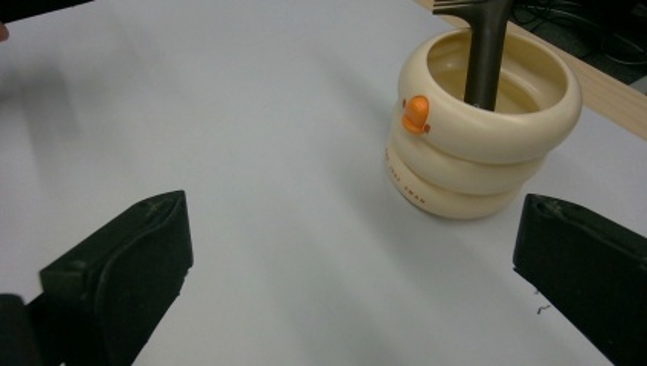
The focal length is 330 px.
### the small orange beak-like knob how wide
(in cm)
1.5 cm

